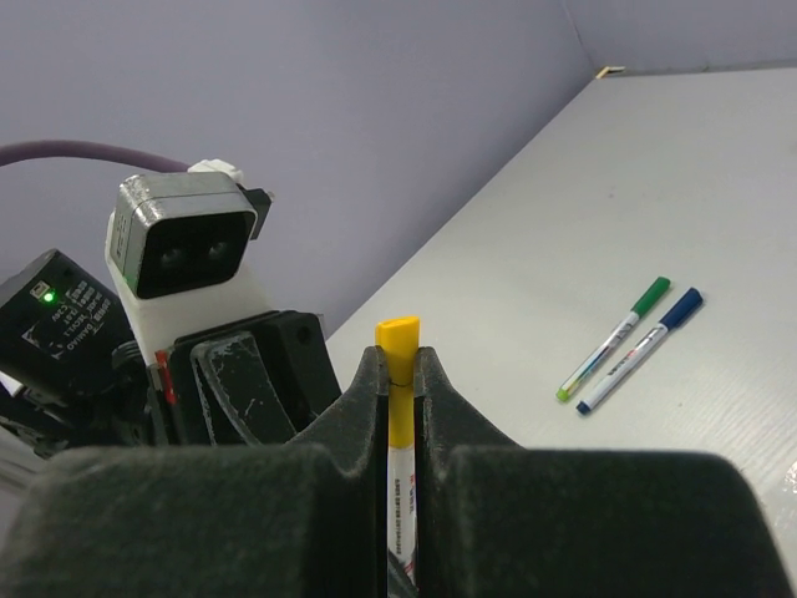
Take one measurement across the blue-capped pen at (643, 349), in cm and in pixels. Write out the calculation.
Physical span ≈ 13.9 cm
Edge pixels: (581, 413), (698, 293)
Span in pixels = √((698 − 581)² + (413 − 293)²) = 168 px
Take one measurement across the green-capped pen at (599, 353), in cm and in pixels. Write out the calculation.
Physical span ≈ 14.3 cm
Edge pixels: (559, 399), (666, 279)
Span in pixels = √((666 − 559)² + (399 − 279)²) = 161 px
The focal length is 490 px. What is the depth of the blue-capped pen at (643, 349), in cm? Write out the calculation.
Depth = focal length × physical span ÷ span in pixels = 490 × 13.9 ÷ 168 = 40.5 cm
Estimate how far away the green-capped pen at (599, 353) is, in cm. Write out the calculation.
Depth = focal length × physical span ÷ span in pixels = 490 × 14.3 ÷ 161 = 43.5 cm
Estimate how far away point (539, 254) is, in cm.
57.1
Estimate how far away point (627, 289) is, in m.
0.460
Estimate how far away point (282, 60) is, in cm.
61.8
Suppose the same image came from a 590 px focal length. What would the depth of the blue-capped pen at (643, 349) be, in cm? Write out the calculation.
Depth = focal length × physical span ÷ span in pixels = 590 × 13.9 ÷ 168 = 48.8 cm
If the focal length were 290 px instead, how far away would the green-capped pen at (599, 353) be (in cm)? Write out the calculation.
Depth = focal length × physical span ÷ span in pixels = 290 × 14.3 ÷ 161 = 25.8 cm
